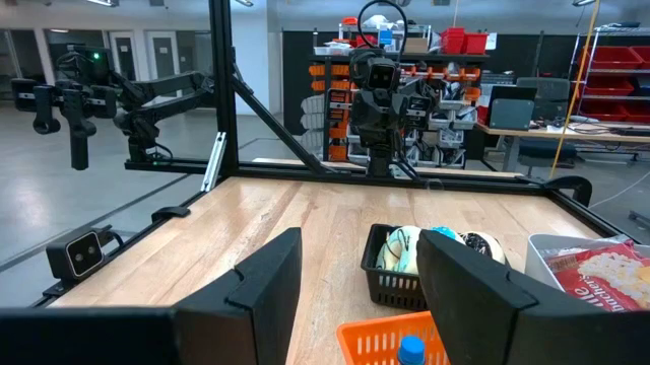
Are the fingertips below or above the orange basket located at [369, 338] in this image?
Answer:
above
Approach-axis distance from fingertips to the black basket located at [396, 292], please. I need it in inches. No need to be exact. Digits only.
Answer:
7
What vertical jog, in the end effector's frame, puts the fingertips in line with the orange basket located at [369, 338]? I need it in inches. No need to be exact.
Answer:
down: 6
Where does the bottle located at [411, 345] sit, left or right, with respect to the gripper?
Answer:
right
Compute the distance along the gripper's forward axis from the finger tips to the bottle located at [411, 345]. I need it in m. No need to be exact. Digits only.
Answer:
0.07
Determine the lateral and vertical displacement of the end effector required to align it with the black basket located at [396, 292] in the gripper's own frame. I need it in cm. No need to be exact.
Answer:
right: 6, then down: 16
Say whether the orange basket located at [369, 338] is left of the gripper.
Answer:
no
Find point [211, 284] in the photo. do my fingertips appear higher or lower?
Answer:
higher
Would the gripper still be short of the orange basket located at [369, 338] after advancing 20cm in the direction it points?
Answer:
no
